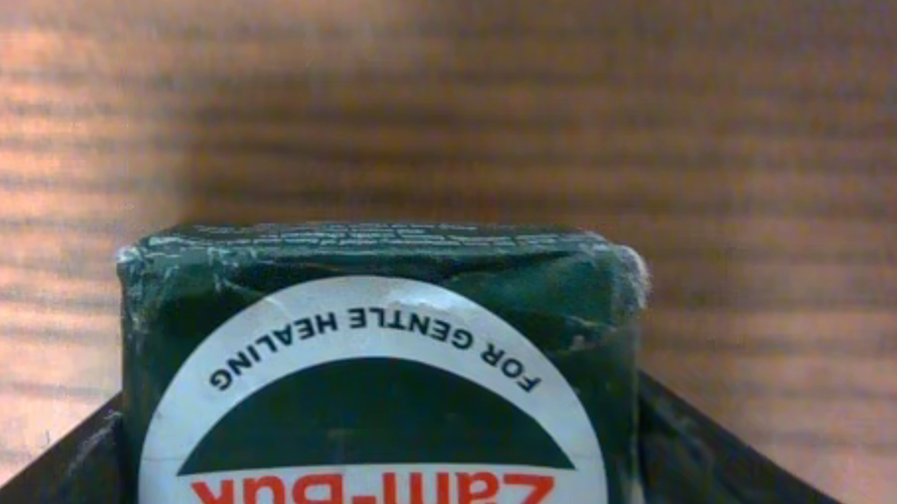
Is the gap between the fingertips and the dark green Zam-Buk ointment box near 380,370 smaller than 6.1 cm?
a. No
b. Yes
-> b
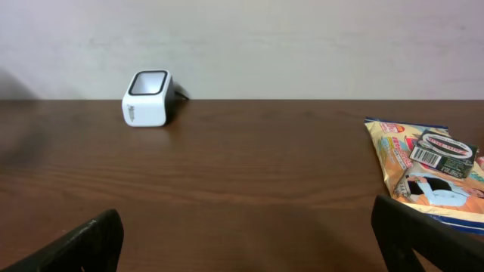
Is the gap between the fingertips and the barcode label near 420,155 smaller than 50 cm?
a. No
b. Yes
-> b
